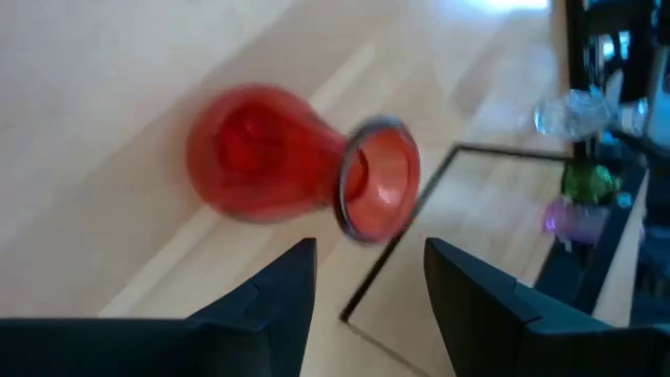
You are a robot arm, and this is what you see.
For point (320, 42) and the red vase located at (283, 167), which is farther from the camera? point (320, 42)
Estimate how far from the lens point (272, 29) is. [centimeters] Number only. 18.6
Is point (397, 264) nearer the camera than point (478, 272) is? (Y/N) N
Distance of point (353, 71) from camera < 30 cm? (Y/N) Y
